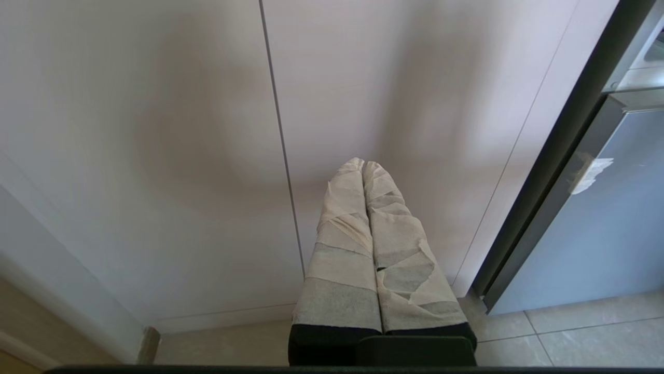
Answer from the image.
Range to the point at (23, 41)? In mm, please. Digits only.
439
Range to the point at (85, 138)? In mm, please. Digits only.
546
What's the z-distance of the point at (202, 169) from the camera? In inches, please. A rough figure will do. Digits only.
25
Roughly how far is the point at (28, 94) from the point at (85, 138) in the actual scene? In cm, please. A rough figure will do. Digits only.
9
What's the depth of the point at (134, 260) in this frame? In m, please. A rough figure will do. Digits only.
0.77
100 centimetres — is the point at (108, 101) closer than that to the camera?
Yes.
